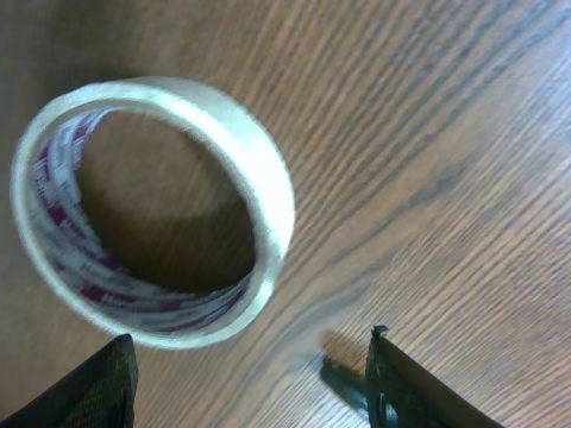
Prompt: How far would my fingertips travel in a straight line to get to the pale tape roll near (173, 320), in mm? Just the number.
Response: 54

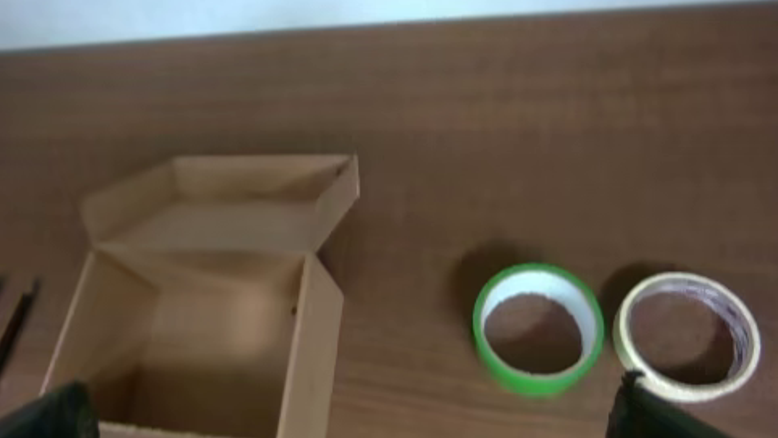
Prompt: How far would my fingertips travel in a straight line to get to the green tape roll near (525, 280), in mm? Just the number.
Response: 341

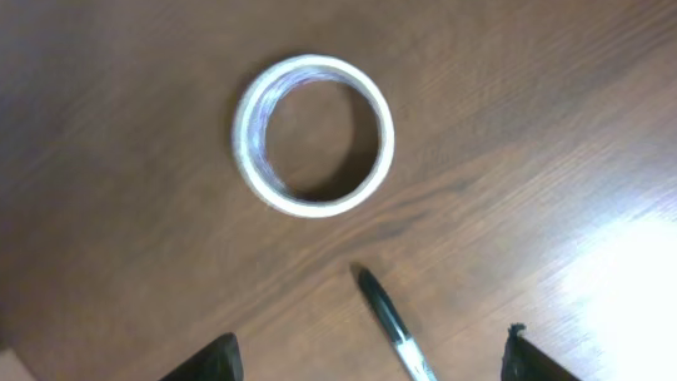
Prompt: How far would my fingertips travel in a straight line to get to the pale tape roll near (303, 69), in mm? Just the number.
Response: 186

